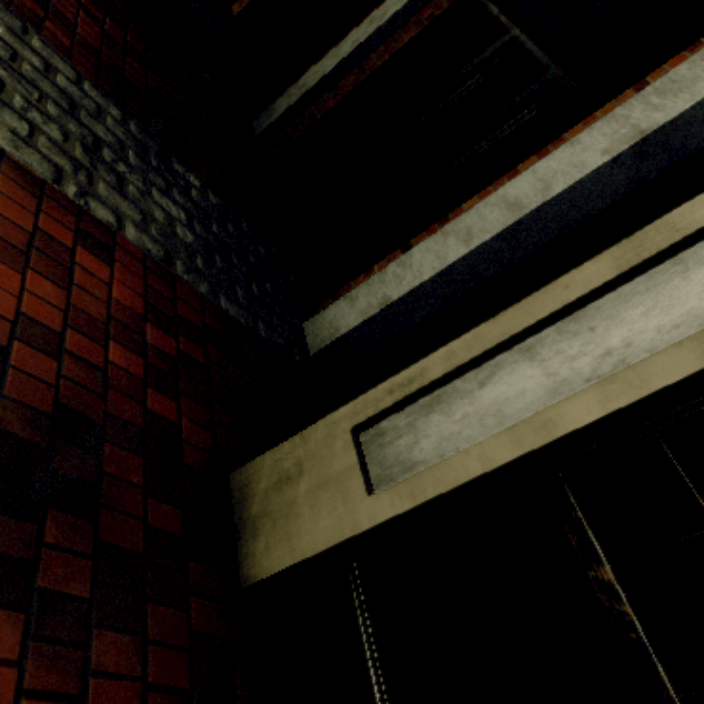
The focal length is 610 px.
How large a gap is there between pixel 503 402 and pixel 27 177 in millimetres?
2150

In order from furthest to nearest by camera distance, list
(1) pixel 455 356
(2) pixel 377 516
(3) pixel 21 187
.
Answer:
1. (3) pixel 21 187
2. (1) pixel 455 356
3. (2) pixel 377 516

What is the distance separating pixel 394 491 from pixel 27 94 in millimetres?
2550

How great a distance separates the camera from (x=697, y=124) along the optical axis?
3.45 metres

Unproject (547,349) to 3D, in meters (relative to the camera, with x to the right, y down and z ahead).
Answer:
(0.62, -0.01, 2.11)

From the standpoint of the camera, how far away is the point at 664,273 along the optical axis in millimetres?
2017

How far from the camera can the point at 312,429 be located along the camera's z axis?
243 centimetres

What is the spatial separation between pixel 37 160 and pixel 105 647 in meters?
2.08

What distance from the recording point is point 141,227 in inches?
121

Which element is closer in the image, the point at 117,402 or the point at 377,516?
the point at 377,516

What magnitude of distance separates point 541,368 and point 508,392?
0.42 feet

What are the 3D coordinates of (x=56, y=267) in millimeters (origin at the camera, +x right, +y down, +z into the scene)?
(-1207, -344, 2344)

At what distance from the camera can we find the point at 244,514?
2418 mm

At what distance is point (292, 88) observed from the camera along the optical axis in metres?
6.07

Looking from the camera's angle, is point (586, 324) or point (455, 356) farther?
point (455, 356)

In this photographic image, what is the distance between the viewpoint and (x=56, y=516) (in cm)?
172

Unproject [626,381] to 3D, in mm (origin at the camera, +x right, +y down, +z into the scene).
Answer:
(761, 88, 1846)

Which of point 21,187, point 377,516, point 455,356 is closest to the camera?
point 377,516

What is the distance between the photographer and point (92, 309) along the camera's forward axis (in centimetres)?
240

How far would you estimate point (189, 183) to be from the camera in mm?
3917

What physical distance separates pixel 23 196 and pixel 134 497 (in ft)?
4.47

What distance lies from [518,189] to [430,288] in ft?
2.43
